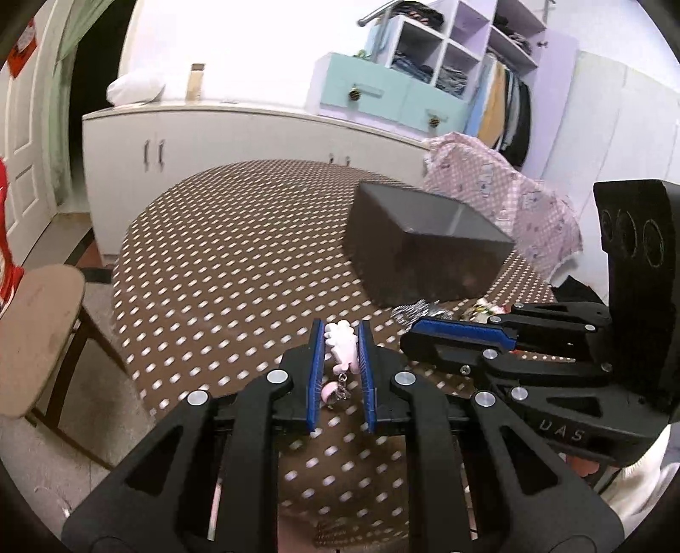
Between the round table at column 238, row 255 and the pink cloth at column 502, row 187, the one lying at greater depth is the pink cloth.
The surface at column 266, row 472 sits 0.04 meters from the camera.
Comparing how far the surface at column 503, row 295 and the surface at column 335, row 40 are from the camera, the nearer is the surface at column 503, row 295.
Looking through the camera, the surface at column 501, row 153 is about 1.16 meters away.
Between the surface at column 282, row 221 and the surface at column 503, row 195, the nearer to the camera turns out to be the surface at column 282, row 221.
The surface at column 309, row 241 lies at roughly 0.25 meters from the camera.
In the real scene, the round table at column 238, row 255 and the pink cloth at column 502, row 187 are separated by 0.92 meters, point to point.
